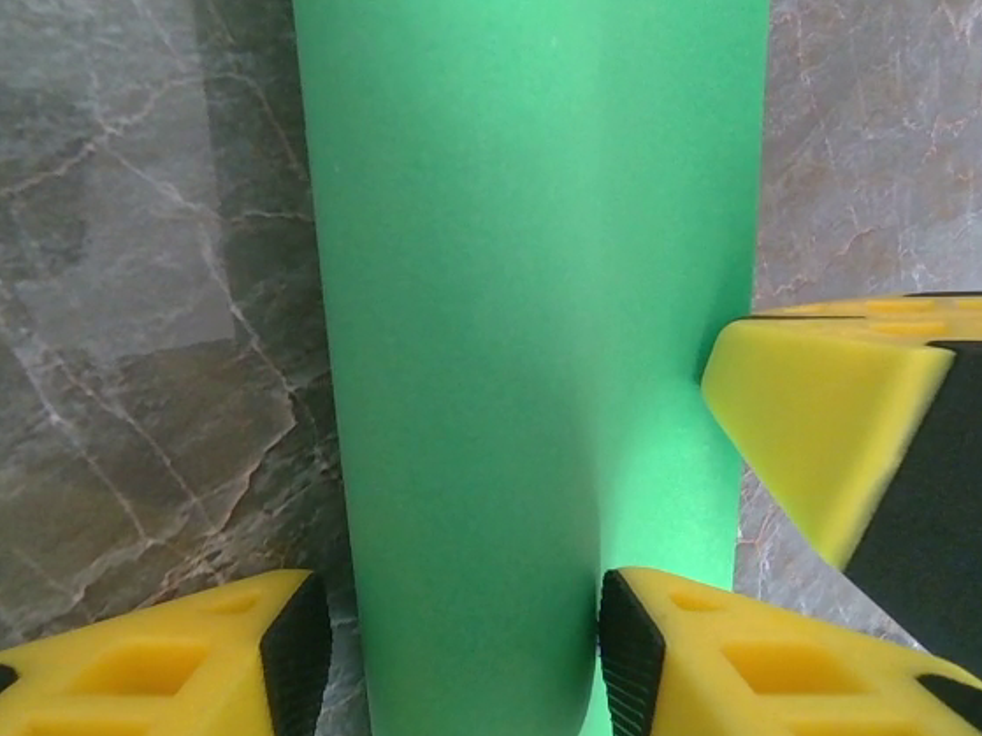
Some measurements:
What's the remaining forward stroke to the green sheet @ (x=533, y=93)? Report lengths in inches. About 0.4 inches
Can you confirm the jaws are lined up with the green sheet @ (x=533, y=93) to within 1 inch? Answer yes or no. No
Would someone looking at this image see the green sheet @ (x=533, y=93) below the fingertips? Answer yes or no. No
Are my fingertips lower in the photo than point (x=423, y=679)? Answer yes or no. No
